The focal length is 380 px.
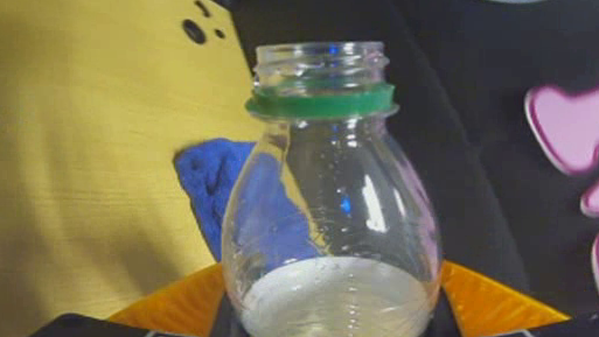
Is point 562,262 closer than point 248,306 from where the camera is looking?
No

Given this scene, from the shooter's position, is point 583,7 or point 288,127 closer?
point 288,127

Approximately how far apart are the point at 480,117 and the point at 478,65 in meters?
0.07

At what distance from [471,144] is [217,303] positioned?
0.38 m

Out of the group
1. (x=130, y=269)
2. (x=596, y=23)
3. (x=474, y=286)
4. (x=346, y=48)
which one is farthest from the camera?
(x=596, y=23)

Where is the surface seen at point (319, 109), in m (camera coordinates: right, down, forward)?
(0.004, -0.015, 0.085)

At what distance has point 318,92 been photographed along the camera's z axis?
8.5cm

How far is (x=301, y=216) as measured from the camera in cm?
9.0

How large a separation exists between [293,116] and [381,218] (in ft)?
0.11

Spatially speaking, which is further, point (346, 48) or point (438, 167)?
point (438, 167)

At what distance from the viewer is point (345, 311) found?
9.2 centimetres

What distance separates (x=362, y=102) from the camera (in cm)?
8.5

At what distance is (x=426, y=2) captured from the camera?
1.433 ft

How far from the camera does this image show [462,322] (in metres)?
0.09

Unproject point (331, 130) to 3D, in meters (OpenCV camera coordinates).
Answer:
(0.007, -0.010, 0.089)

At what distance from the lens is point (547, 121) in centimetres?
34.8

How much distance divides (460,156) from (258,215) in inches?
14.63

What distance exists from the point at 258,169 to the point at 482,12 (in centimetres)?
43.2

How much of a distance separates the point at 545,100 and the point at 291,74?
38.0 centimetres

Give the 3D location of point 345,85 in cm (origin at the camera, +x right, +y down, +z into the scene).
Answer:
(1.0, -2.2, 8.6)

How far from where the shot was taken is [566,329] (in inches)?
2.79

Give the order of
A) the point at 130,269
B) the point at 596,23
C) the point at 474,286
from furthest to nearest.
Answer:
the point at 596,23 > the point at 130,269 > the point at 474,286

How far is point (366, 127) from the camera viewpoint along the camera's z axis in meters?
0.09
